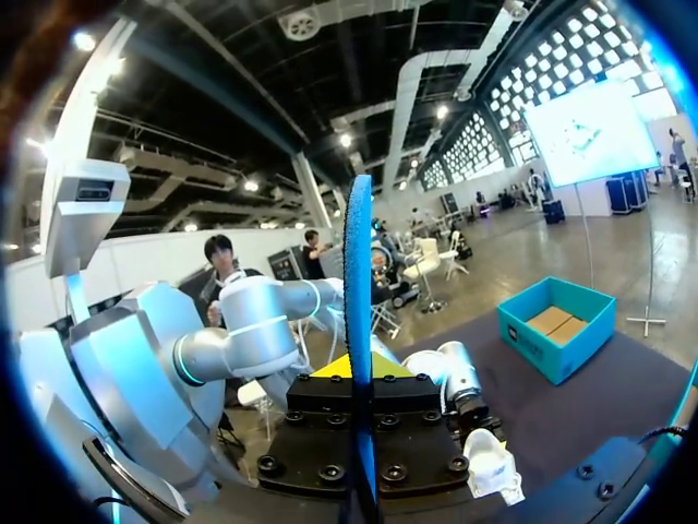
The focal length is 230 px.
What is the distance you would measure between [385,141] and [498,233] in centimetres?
450.9

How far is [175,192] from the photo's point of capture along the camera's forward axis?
387.0cm

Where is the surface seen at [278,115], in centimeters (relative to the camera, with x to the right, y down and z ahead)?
(-197.7, -352.6, 417.0)

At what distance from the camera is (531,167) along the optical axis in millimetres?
5361

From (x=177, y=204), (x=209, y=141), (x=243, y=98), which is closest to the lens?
(x=243, y=98)

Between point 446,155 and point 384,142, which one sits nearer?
point 384,142

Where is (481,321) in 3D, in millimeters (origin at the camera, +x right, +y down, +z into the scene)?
(535, 243, 937)

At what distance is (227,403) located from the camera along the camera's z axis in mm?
2217

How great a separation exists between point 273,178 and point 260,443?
254.21 inches

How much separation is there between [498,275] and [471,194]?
4854mm

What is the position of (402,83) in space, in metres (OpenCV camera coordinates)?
(0.913, -4.387, 4.104)

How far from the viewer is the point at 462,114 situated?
6131 mm

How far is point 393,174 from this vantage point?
717.1 cm

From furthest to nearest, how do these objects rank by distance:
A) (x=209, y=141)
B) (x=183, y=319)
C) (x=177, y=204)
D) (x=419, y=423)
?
(x=177, y=204)
(x=209, y=141)
(x=183, y=319)
(x=419, y=423)

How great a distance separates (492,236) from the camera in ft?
17.537

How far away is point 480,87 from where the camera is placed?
5021mm

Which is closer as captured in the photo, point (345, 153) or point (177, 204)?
point (177, 204)

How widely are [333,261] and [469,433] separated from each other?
3.059m

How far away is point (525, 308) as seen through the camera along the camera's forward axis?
741 mm

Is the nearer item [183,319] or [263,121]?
[183,319]

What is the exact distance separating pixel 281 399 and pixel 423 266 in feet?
7.499

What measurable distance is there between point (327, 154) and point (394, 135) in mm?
2126

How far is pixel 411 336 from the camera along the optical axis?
103.34 inches
